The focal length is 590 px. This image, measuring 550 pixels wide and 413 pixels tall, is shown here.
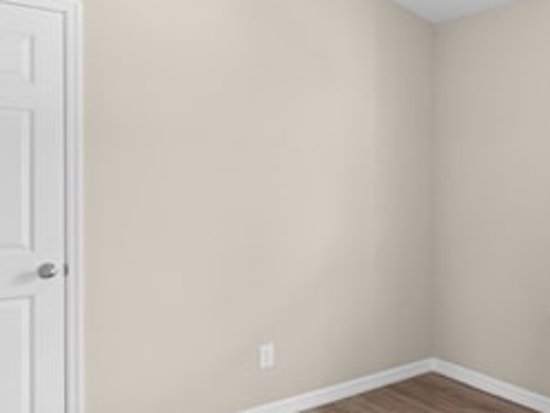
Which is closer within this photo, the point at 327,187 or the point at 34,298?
the point at 34,298

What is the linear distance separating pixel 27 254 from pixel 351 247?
5.42 feet

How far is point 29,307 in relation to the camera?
2902mm

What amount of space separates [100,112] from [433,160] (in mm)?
2046

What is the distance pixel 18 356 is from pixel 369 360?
186 cm

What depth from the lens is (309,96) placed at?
3.44 metres

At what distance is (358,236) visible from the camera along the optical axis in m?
3.66

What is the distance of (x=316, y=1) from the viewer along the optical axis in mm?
3417

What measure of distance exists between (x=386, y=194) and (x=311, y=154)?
611 mm

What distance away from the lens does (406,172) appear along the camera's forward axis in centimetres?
381

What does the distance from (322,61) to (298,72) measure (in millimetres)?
178

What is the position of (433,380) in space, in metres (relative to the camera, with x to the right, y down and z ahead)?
(1.05, 1.14, 3.78)

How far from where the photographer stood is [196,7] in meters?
3.13

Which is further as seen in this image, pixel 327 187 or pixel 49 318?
pixel 327 187

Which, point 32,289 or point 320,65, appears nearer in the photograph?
point 32,289

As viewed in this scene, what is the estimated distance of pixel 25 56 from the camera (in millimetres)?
2823

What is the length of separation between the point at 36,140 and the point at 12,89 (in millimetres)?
223

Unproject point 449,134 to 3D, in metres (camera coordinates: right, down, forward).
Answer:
(1.16, -0.48, 3.74)

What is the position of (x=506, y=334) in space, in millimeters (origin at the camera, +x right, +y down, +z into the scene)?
(1392, 775, 3347)

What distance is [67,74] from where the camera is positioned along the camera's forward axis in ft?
9.48

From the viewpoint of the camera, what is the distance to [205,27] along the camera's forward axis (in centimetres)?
315
